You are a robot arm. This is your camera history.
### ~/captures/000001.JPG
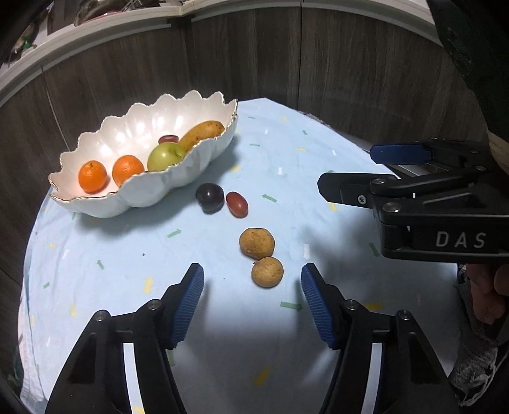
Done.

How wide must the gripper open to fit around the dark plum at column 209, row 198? ~2.7 centimetres
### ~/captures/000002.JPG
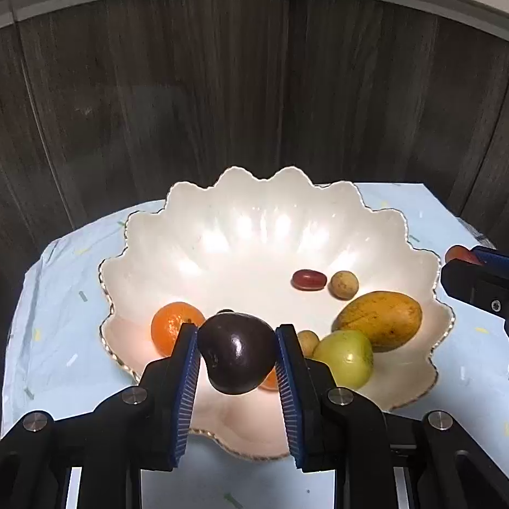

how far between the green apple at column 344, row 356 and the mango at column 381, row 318 ~4.8 centimetres
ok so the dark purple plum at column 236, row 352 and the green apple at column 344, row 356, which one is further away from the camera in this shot the green apple
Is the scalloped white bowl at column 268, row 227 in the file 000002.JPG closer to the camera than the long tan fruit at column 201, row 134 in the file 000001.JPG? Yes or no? no
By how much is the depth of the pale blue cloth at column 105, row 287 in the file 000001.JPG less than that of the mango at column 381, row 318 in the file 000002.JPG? 10.5 centimetres
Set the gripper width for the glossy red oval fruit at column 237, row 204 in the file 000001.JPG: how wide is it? ~1.9 centimetres
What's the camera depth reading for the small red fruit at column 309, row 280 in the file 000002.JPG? ~30.2 centimetres
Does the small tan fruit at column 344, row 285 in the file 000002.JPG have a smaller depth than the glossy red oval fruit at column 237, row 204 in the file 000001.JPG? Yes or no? no
